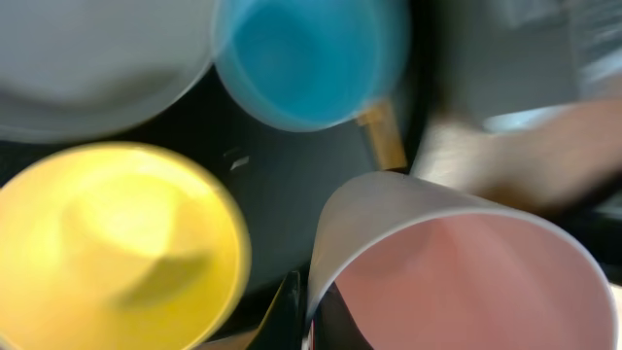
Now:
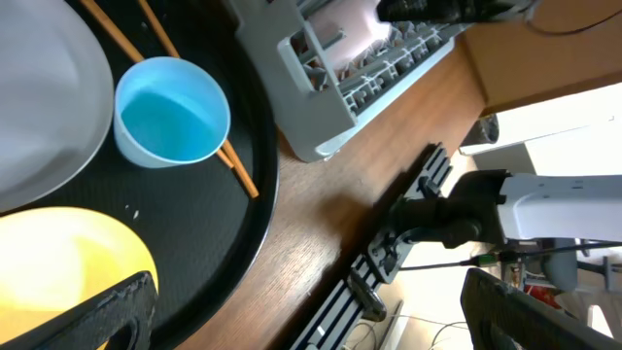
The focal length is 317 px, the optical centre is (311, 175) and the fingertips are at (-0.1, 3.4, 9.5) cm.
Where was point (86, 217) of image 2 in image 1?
[181, 171]
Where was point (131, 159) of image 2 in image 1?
[241, 105]
